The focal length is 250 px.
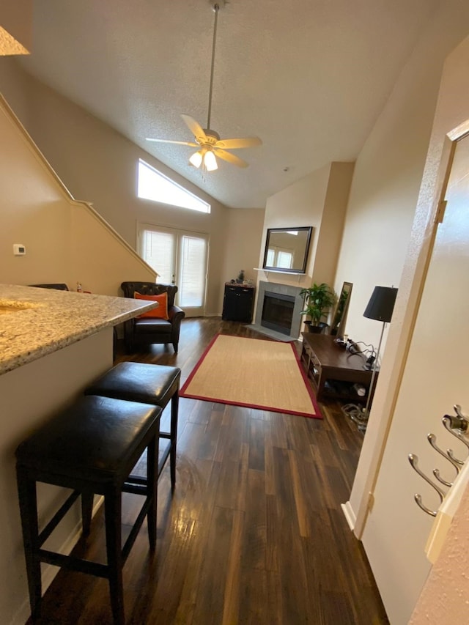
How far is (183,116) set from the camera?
2010mm

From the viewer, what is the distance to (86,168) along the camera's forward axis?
3861 millimetres

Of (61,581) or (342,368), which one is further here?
(342,368)

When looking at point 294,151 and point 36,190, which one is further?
point 294,151

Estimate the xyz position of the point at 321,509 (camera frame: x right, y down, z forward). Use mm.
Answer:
(528, 1199, 1505)

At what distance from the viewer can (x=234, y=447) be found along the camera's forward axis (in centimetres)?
196

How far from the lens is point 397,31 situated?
2.17m

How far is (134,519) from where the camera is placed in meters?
1.36

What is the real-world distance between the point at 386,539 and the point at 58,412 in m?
1.54

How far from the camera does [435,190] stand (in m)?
1.00

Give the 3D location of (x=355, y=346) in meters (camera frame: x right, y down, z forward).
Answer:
(1.54, 0.44, 3.17)

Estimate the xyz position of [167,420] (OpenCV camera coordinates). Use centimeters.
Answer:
(-58, 94, 215)

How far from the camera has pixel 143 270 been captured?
423 centimetres

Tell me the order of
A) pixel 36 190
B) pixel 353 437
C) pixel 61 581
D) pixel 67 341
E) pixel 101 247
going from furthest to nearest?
pixel 101 247 → pixel 36 190 → pixel 353 437 → pixel 61 581 → pixel 67 341

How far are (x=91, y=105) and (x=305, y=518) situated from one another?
5236 mm

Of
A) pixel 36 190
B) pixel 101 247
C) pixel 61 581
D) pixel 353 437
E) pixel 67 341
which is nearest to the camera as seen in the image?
pixel 67 341

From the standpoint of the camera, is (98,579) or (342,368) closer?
(98,579)

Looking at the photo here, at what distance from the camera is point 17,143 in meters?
2.45

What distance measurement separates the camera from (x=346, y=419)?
2500 mm

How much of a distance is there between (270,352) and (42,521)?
3484 mm

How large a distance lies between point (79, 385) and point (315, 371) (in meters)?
2.61

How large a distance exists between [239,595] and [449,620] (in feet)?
3.59

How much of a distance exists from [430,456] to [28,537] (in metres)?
1.42
